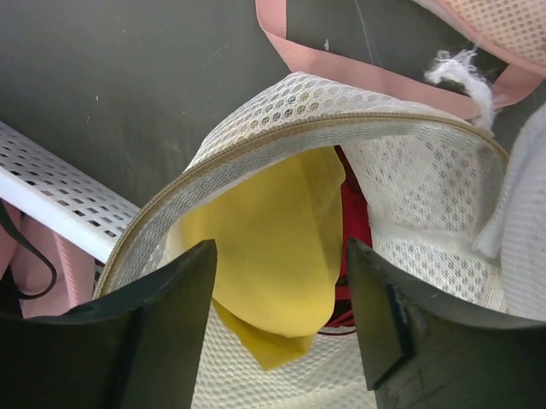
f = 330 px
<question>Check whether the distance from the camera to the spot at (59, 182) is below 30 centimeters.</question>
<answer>Yes</answer>
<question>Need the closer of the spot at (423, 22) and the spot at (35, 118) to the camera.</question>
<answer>spot at (423, 22)</answer>
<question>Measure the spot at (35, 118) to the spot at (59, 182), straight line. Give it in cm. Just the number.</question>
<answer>9.6</answer>
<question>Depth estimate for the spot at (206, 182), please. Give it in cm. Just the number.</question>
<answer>9.7</answer>
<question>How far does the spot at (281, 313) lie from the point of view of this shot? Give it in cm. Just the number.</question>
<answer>15.3</answer>
